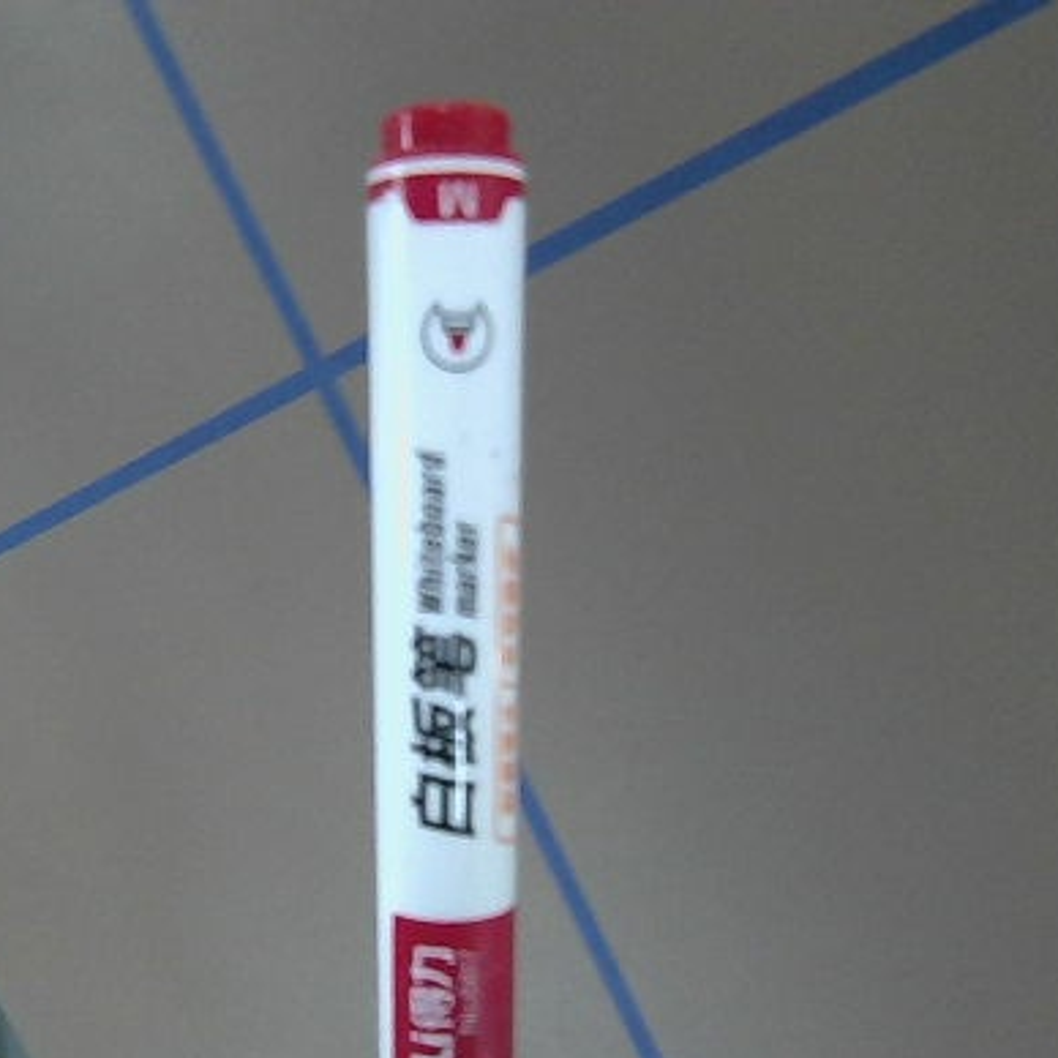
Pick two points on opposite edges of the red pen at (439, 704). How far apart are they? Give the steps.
Physical span ~ 1.4 cm
Edges: (374, 704), (516, 704)
Apparent span = 516 - 374 = 142 px
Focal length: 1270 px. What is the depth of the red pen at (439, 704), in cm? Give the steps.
Distance = focal length * physical span / apparent span = 1270 * 1.4 / 142 = 12.5 cm
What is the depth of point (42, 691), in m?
0.66
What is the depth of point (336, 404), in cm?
52.2
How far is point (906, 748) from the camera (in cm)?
46.7
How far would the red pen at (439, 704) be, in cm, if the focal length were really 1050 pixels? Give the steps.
Distance = focal length * physical span / apparent span = 1050 * 1.4 / 142 = 10.4 cm
